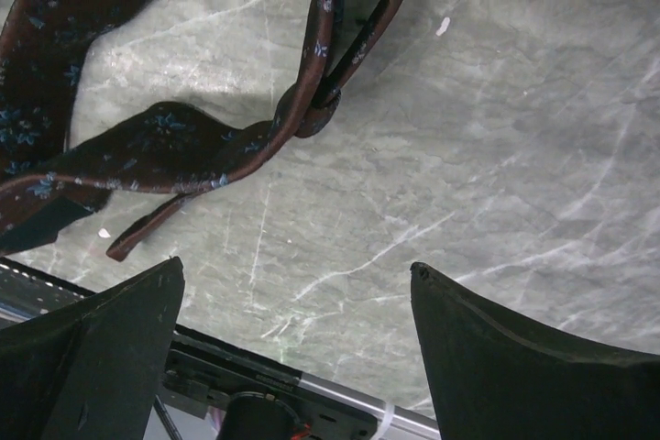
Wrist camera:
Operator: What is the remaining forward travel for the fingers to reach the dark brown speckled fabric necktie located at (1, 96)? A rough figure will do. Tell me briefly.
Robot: Close to 96mm.
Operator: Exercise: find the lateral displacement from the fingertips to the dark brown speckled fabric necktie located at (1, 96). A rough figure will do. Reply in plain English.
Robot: Roughly 154mm to the left for the dark brown speckled fabric necktie located at (1, 96).
